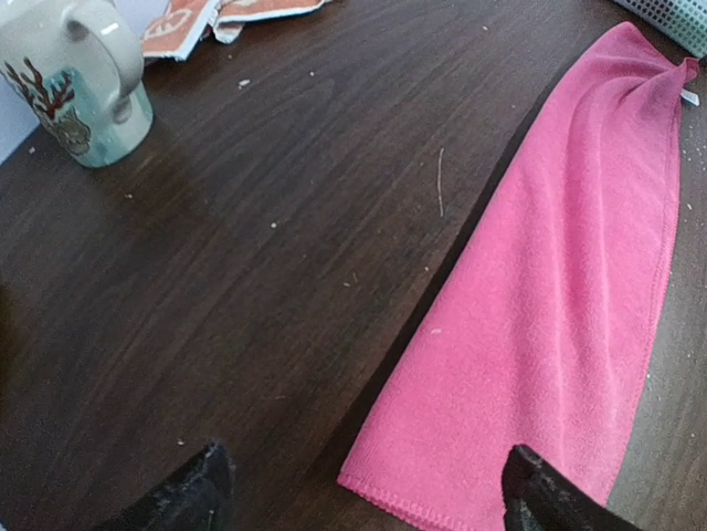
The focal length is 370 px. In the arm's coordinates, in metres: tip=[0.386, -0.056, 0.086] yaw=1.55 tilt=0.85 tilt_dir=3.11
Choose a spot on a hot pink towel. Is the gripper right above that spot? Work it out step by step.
Hot pink towel: pixel (563, 311)
Going straight down, the gripper lands at: (364, 456)
Gap right in the image ≈ 0.112 m
Gap up in the image ≈ 0.069 m
Image right, in the arm's axes = (cos(yaw), sin(yaw)) = (cos(1.55), sin(1.55)) = (0.021, 1.000)
Image up, in the arm's axes = (-sin(yaw), cos(yaw)) = (-1.000, 0.021)
Move = gap right × image right + gap up × image up = 0.112 × (0.021, 1.000) + 0.069 × (-1.000, 0.021) = (-0.067, 0.113) m
New position = tip + move = (0.386, -0.056) + (-0.067, 0.113) = (0.319, 0.057) m
Length of the move = √((-0.067)² + 0.113²) = 0.131 m
Lined up (within 0.02 m)? 0.131 ≥ 0.02, so no
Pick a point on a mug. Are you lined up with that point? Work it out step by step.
Mug: pixel (77, 90)
Going straight down, the gripper lands at: (364, 456)
Gap right in the image ≈ -0.175 m
Gap up in the image ≈ 0.178 m
Image right, in the arm's axes = (cos(yaw), sin(yaw)) = (cos(1.55), sin(1.55)) = (0.021, 1.000)
Image up, in the arm's axes = (-sin(yaw), cos(yaw)) = (-1.000, 0.021)
Move = gap right × image right + gap up × image up = -0.175 × (0.021, 1.000) + 0.178 × (-1.000, 0.021) = (-0.182, -0.171) m
New position = tip + move = (0.386, -0.056) + (-0.182, -0.171) = (0.204, -0.227) m
Length of the move = √((-0.182)² + (-0.171)²) = 0.250 m
Lined up (within 0.02 m)? 0.250 ≥ 0.02, so no
